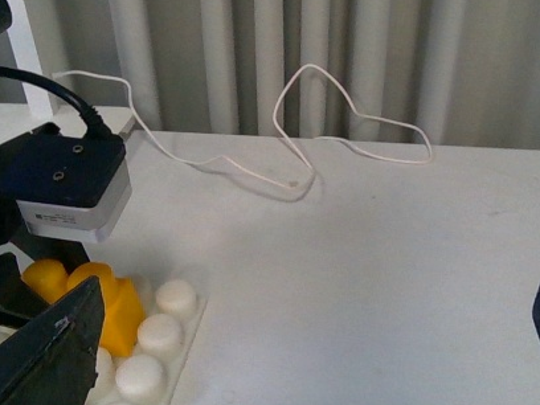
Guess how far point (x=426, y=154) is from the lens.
553 millimetres.
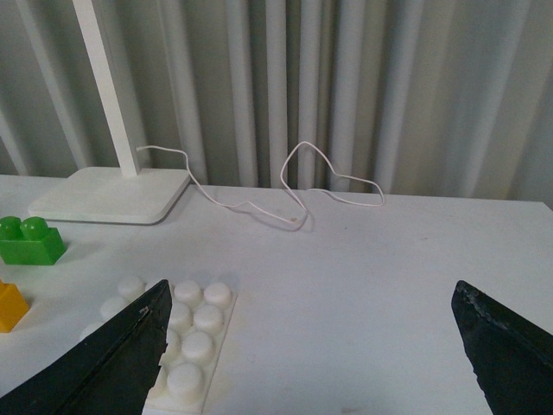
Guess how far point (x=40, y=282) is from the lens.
400 millimetres.
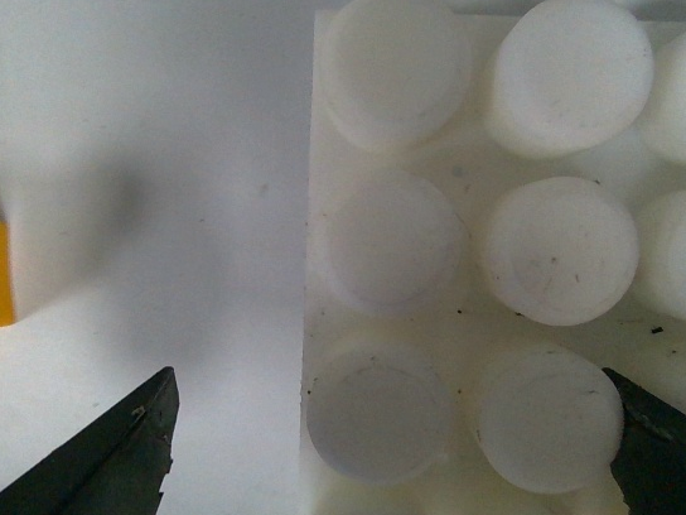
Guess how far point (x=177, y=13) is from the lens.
131 millimetres.
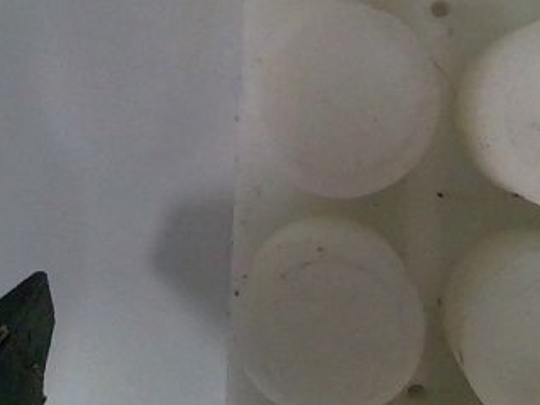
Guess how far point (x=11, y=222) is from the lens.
115 millimetres.
